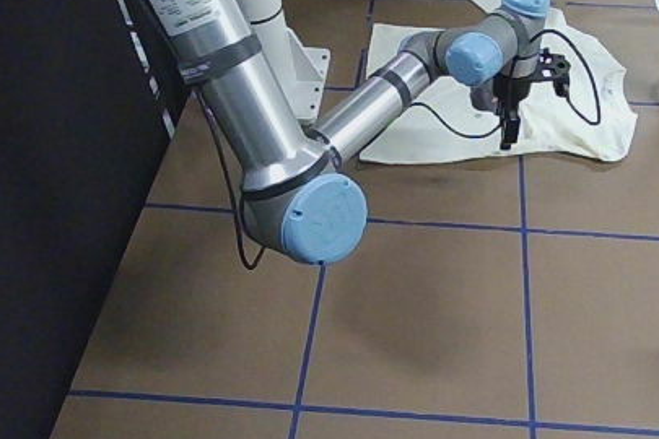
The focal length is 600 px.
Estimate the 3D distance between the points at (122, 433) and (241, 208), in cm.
48.8
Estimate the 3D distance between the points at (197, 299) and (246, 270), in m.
0.105
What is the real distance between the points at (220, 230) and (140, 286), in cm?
18.7
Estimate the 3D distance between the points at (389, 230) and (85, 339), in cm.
60.7
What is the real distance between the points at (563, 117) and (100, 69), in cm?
97.9
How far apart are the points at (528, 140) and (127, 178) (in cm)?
87.9
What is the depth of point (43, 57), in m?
0.972
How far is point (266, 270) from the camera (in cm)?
117.7
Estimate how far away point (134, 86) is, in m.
1.283
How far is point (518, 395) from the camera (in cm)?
103.5
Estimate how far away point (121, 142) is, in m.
1.264
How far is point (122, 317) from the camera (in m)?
1.118
